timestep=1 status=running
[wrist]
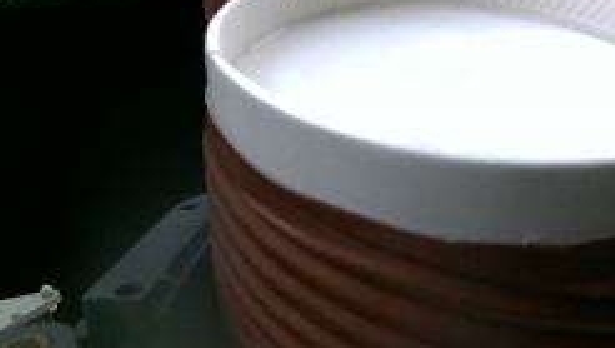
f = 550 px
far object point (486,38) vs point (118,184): Point (118,184)
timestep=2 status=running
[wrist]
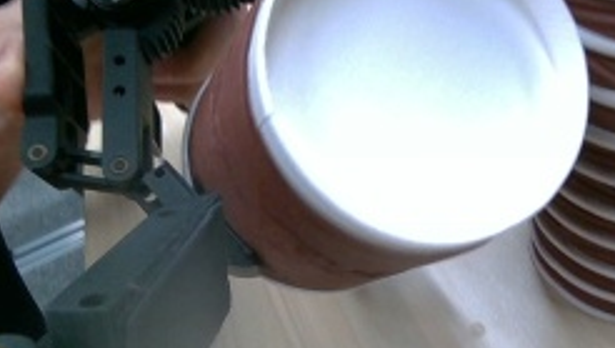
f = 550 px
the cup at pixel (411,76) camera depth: 9.9cm
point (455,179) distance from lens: 9.5cm
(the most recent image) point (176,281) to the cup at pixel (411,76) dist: 5.4cm
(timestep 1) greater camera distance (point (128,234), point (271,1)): Point (128,234)
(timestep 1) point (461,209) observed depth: 4.8cm
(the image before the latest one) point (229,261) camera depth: 6.8cm
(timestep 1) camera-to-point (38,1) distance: 120.5cm
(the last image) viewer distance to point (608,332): 18.4cm
